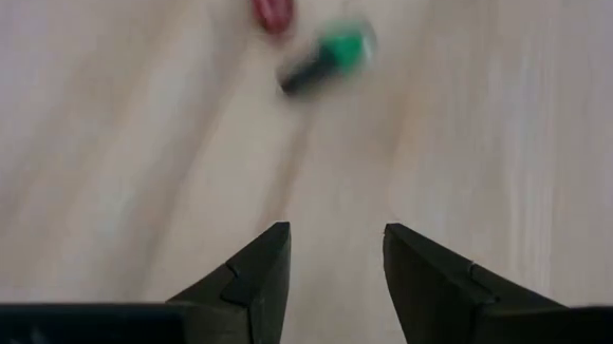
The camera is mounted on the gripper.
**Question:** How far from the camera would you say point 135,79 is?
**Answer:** About 6.9 inches

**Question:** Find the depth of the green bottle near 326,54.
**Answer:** About 7.1 inches

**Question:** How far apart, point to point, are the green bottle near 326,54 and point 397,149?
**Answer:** About 2.5 inches

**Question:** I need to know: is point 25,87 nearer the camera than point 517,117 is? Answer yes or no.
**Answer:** Yes

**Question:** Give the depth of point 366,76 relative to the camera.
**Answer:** About 7.7 inches

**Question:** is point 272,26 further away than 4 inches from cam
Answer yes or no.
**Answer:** Yes

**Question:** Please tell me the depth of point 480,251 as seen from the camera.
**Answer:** About 6.7 inches

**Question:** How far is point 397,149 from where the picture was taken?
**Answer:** About 7.2 inches

